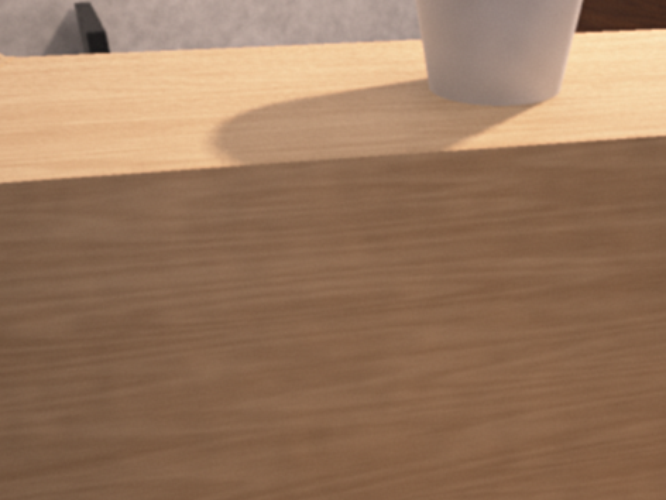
Q: Is the point at (170, 486) at less than 21 centimetres from the camera? True or false?
A: False.
Q: Is the point at (639, 143) at less than 60 centimetres from the camera? True or false?
A: True.
Q: Is the point at (600, 449) at less than 20 centimetres from the camera? True or false?
A: False.
Q: Is the point at (174, 230) at less than 49 centimetres from the camera? True or false?
A: True.
Q: Is the point at (363, 84) at less than 20 centimetres from the camera? True or false?
A: False.
